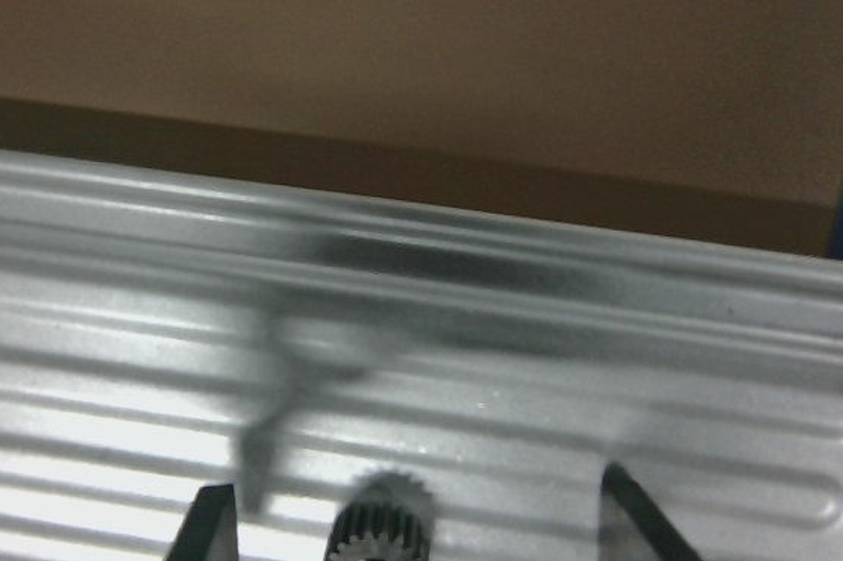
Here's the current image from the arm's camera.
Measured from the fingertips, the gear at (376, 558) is 18 millimetres away.
